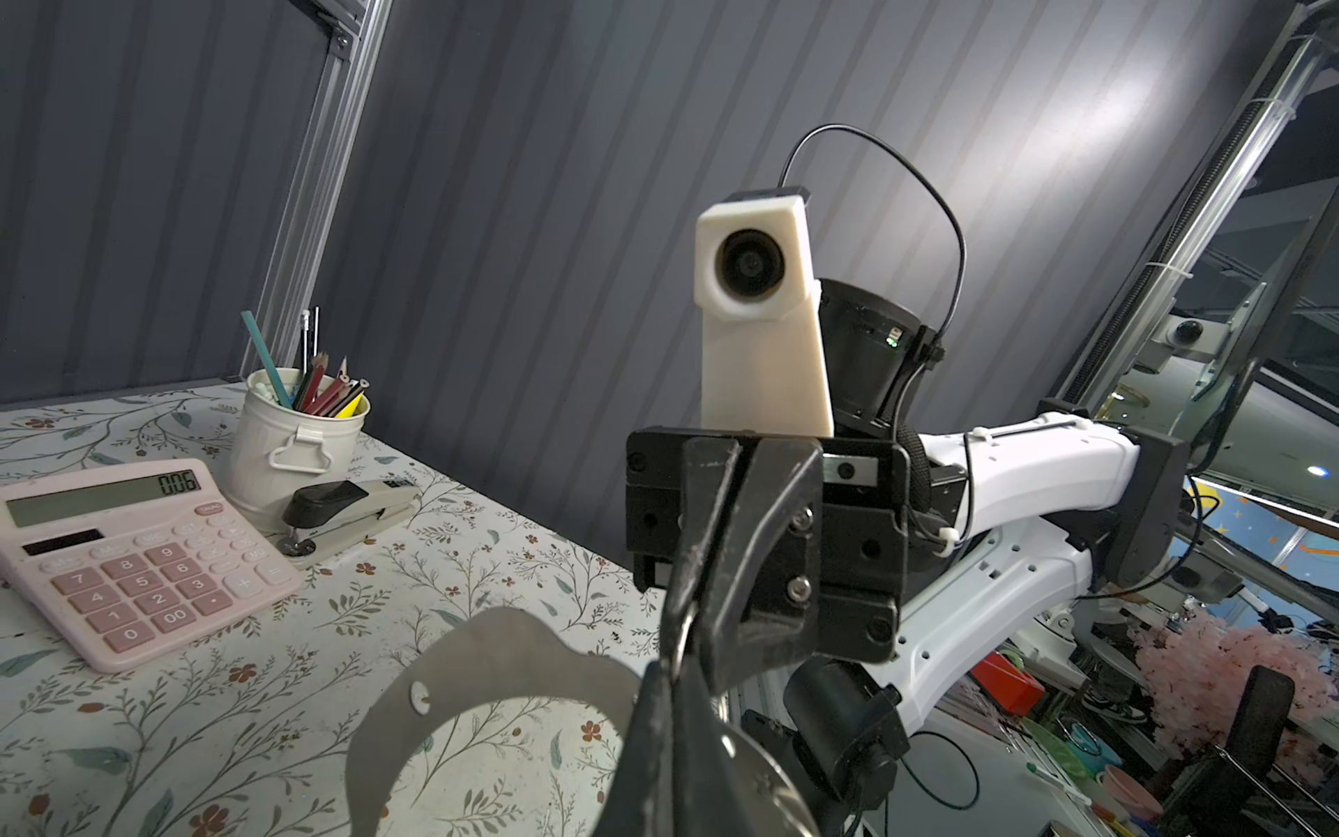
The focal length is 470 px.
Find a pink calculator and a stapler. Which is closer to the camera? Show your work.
Pink calculator: at (132, 553), depth ≈ 32.3 cm
Stapler: at (341, 513), depth ≈ 42.1 cm
Depths: 32.3 < 42.1
Closer: pink calculator
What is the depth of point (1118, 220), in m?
0.588
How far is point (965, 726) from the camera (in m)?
0.689
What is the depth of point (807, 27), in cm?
56.6
